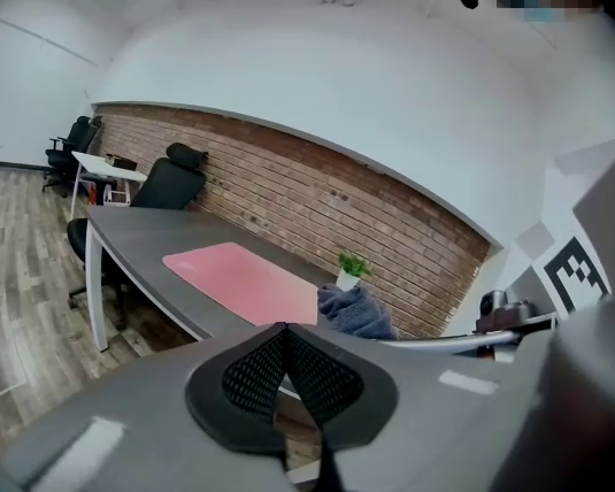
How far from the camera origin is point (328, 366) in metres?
0.072

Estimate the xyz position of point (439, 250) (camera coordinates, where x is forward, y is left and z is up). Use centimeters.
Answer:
(96.7, -83.0, -3.0)

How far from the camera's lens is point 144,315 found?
816 millimetres

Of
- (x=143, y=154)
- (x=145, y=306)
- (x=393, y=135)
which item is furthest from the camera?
(x=143, y=154)

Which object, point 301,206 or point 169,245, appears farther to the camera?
point 301,206

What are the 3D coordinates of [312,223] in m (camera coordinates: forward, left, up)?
(1.034, -0.029, 0.135)

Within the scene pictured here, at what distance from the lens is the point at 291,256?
99.4 centimetres

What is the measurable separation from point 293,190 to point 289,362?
3.340 feet

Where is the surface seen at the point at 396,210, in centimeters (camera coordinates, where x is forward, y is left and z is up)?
(97.4, -52.7, 20.4)

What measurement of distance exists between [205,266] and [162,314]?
0.941 meters

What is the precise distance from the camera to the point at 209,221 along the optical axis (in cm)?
86.6

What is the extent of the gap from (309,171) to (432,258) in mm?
929

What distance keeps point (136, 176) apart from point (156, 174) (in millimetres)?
316

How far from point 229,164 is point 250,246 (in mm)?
666

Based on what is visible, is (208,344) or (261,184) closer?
(208,344)

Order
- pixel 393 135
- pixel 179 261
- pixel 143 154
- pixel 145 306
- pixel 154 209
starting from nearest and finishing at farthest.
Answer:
pixel 179 261, pixel 154 209, pixel 393 135, pixel 145 306, pixel 143 154

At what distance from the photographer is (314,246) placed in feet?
3.434

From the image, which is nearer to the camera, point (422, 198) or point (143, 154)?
point (422, 198)

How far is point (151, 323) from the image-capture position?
0.809 meters

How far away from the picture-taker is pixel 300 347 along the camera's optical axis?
0.296 feet

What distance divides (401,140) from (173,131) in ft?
5.796

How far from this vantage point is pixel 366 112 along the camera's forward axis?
0.799m

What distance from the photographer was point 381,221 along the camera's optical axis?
3.250ft
